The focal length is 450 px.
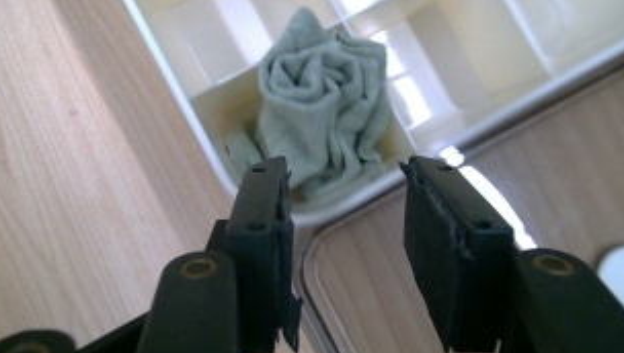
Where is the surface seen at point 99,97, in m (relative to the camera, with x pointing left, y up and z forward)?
(0.101, 0.038, 0.209)

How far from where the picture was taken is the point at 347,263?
215mm

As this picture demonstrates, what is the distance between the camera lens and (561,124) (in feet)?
0.740

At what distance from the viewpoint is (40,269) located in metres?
0.204

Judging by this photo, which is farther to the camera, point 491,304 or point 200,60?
point 200,60

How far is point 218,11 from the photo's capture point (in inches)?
8.38

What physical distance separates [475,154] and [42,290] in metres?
0.214

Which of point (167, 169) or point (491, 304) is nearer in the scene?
point (491, 304)

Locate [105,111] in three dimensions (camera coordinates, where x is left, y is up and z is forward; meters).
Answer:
(0.098, 0.031, 0.209)

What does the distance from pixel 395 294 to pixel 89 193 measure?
152 mm

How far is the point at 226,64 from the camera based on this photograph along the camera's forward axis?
21.3cm

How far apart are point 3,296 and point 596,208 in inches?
11.34

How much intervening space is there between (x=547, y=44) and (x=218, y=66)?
0.166 meters

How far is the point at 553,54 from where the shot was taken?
225 millimetres

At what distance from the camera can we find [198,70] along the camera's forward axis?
21.2cm

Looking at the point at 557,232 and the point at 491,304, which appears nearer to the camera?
the point at 491,304

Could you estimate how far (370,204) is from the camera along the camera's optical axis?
0.710ft

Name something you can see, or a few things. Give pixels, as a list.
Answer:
- cloth (327, 101)
- clear lid (532, 163)
